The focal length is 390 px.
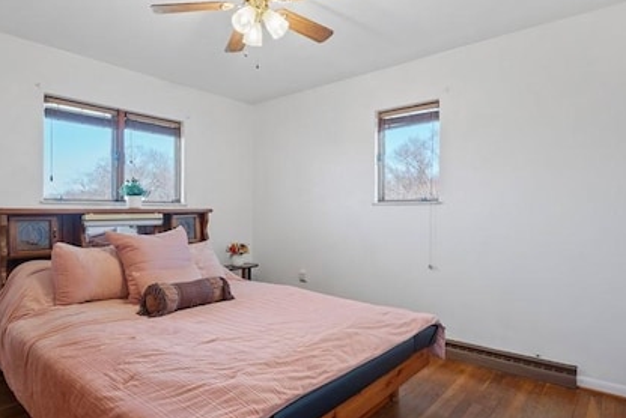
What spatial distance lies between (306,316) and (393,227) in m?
1.58

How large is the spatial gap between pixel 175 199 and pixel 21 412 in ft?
7.34

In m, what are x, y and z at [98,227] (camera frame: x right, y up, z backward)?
(-1.74, -0.15, -3.07)

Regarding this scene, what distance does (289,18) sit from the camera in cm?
215

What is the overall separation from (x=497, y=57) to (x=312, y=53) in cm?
145

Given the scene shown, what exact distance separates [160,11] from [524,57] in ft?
8.31

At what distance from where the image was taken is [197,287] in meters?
2.55

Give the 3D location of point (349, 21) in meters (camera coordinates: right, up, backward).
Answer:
(0.25, 1.32, -2.75)

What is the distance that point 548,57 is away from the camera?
2836 mm

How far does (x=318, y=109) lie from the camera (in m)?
4.17

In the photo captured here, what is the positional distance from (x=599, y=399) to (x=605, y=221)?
1.13 m

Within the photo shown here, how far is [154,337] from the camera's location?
188 cm

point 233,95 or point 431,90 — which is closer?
point 431,90

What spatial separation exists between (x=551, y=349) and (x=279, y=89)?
3.40m

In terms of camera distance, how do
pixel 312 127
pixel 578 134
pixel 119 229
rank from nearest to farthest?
pixel 578 134, pixel 119 229, pixel 312 127

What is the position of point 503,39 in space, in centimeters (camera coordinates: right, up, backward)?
(144, 129, -302)

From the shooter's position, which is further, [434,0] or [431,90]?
[431,90]

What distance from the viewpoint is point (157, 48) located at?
10.2 ft

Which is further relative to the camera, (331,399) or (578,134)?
(578,134)

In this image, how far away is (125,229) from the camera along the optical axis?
10.9 feet

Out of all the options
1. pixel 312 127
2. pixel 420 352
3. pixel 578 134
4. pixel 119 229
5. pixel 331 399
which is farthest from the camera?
pixel 312 127

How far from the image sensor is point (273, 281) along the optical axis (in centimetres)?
457

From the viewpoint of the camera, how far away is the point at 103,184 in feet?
11.2
